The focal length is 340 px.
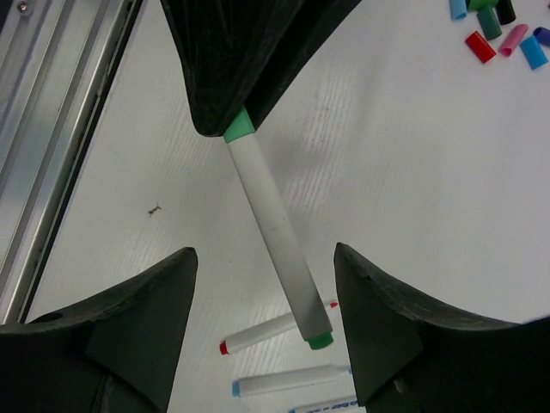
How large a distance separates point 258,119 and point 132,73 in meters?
0.223

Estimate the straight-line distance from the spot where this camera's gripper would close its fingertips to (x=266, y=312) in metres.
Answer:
0.174

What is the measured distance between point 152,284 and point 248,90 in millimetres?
74

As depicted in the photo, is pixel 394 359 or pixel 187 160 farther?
pixel 187 160

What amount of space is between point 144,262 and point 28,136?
6.00 inches

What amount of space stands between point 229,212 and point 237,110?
0.611ft

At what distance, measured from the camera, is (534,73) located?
0.331 m

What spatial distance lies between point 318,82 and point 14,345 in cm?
31.3

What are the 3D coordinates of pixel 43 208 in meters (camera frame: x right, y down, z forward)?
(-0.206, 0.000, 0.296)

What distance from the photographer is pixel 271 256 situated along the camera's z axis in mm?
138

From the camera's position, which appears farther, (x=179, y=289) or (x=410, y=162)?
(x=410, y=162)

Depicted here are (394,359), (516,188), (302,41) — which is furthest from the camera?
(516,188)

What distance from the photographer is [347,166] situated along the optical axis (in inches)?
12.46

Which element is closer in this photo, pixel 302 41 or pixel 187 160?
pixel 302 41

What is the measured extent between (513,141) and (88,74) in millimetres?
406

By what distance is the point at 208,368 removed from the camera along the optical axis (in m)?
0.302

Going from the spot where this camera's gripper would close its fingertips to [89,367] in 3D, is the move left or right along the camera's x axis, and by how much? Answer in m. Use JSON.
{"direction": "left", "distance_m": 0.031}

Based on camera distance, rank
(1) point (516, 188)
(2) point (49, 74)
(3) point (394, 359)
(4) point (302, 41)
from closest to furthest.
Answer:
(3) point (394, 359), (4) point (302, 41), (2) point (49, 74), (1) point (516, 188)

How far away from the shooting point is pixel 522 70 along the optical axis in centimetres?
33.1

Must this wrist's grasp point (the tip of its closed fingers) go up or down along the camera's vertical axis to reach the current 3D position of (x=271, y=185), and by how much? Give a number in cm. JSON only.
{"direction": "up", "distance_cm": 2.9}

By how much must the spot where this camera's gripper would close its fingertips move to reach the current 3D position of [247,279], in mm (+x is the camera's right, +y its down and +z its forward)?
(-21, 44, 158)

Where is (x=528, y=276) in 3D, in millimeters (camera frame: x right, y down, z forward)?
(243, 65, 323)

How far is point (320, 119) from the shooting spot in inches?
12.47

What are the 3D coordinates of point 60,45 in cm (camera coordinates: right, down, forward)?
(-19.5, -14.8, 30.3)

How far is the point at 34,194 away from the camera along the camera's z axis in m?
0.297

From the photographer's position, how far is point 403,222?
1.043ft

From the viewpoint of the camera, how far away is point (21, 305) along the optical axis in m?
0.294
